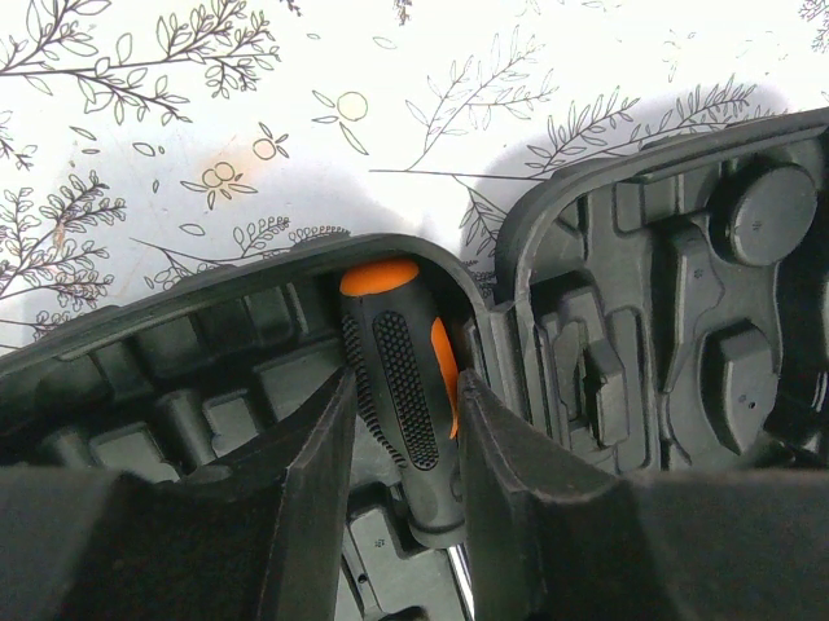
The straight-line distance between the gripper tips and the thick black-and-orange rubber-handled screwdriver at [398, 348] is 0.5 inches.
